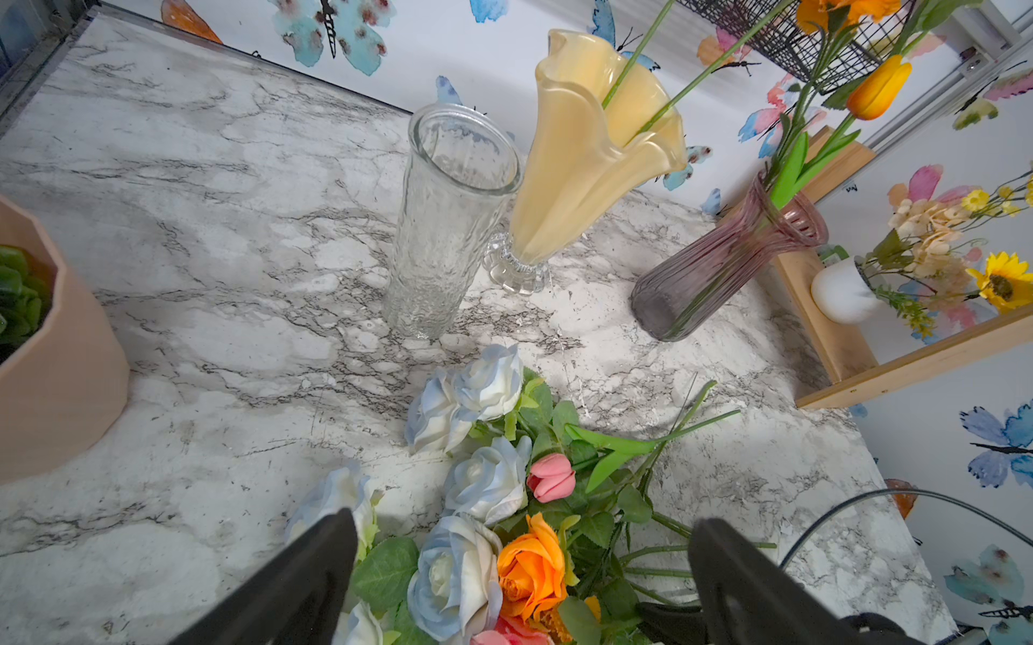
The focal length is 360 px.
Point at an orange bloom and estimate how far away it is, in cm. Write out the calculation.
Position in the image: (532, 565)
Endpoints: (498, 569), (565, 564)
Span in pixels = √((565 - 498)² + (569 - 564)²) = 67 px
Actual span ≈ 4.5 cm
Depth = focal length × actual span / span in pixels = 360 × 4.5 / 67 = 24.2 cm
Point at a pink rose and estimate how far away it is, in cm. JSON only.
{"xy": [550, 480], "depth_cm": 29.0}
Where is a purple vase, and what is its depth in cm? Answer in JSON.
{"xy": [676, 296], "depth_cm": 45.2}
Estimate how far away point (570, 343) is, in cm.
45.0
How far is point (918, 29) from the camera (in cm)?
33.0
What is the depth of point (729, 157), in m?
0.68
